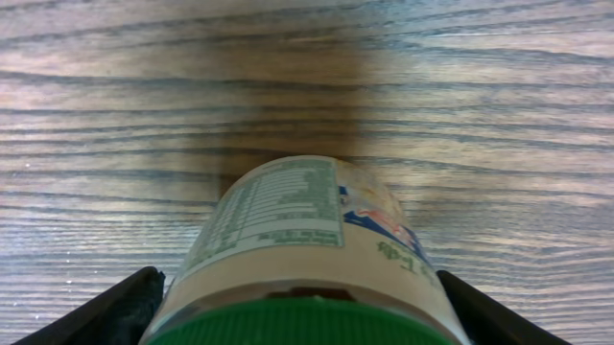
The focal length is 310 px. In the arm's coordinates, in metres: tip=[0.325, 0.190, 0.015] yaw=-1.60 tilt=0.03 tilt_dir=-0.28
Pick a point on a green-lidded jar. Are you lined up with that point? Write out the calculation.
Green-lidded jar: pixel (305, 272)
Where the gripper would land: (303, 243)
Offset right in the picture ≈ 0.000 m
Offset up in the picture ≈ 0.031 m, ignoring height (the point only appears below the landing spot because of the viewpoint)
Picture right, in the arm's axes = (cos(yaw), sin(yaw)) = (cos(-1.60), sin(-1.60)) = (-0.029, -1.000)
Picture up, in the arm's axes = (-sin(yaw), cos(yaw)) = (1.000, -0.029)
Move = offset right × picture right + offset up × picture up = 0.000 × (-0.029, -1.000) + 0.031 × (1.000, -0.029) = (0.031, -0.001) m
Goal = tip + move = (0.325, 0.190) + (0.031, -0.001) = (0.356, 0.189) m
Length of the move = √(0.031² + (-0.001)²) = 0.031 m
Lined up (within 0.02 m)? 0.031 ≥ 0.02, so no
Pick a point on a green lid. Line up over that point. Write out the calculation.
Green lid: pixel (297, 321)
Where the gripper would land: (303, 243)
Offset right in the picture ≈ -0.001 m
Offset up in the picture ≈ 0.029 m, ignoring height (the point only appears below the landing spot because of the viewpoint)
Picture right, in the arm's axes = (cos(yaw), sin(yaw)) = (cos(-1.60), sin(-1.60)) = (-0.029, -1.000)
Picture up, in the arm's axes = (-sin(yaw), cos(yaw)) = (1.000, -0.029)
Move = offset right × picture right + offset up × picture up = -0.001 × (-0.029, -1.000) + 0.029 × (1.000, -0.029) = (0.029, 0.000) m
Goal = tip + move = (0.325, 0.190) + (0.029, 0.000) = (0.354, 0.190) m
Length of the move = √(0.029² + 0.000²) = 0.029 m
Already lined up (within 0.02 m)? 0.029 ≥ 0.02, so no
